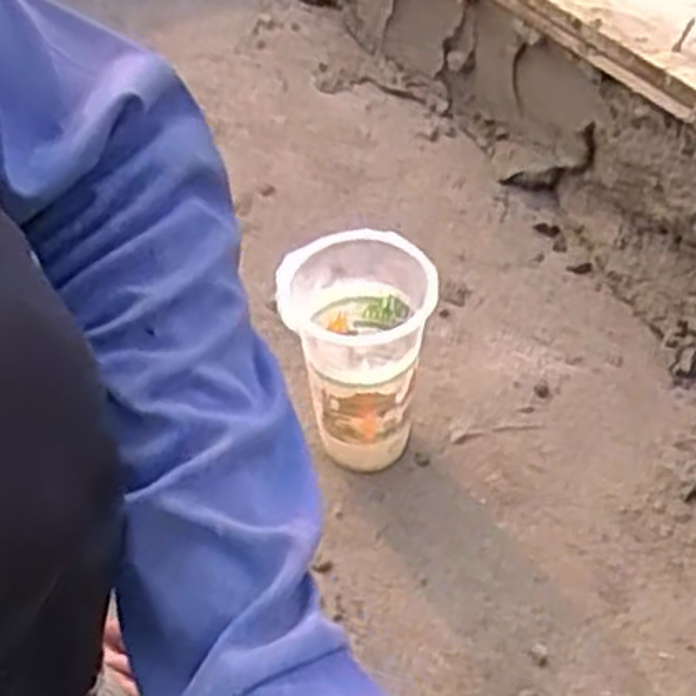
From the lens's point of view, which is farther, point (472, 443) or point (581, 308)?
point (581, 308)

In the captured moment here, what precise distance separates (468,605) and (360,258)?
22.7 centimetres

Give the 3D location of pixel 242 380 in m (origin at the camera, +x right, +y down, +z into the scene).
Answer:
(-0.035, 0.011, 0.351)

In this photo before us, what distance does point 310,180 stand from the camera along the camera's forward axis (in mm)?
897

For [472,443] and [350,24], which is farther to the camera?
[350,24]

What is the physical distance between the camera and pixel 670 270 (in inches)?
29.94

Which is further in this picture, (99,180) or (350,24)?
(350,24)

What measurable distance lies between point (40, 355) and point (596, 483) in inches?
20.21

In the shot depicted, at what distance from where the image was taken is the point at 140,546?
31.0 cm

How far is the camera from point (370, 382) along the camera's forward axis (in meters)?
0.631

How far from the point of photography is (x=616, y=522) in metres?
0.675

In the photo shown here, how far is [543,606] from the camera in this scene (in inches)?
25.12

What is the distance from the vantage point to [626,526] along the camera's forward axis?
26.47 inches

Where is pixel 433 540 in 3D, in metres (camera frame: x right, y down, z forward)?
(0.056, 0.126, 0.674)

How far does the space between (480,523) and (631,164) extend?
276mm

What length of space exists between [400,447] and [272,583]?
0.408m

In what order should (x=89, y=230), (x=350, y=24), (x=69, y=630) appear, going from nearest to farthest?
(x=89, y=230)
(x=69, y=630)
(x=350, y=24)

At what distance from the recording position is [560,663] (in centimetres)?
61.5

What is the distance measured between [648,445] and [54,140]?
49.1cm

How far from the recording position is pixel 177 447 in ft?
1.065

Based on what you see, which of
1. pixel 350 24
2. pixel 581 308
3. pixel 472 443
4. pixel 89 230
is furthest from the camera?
pixel 350 24

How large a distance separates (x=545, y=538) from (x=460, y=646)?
0.311ft

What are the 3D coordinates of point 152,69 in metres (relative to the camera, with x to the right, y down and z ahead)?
(-0.070, -0.100, 0.388)
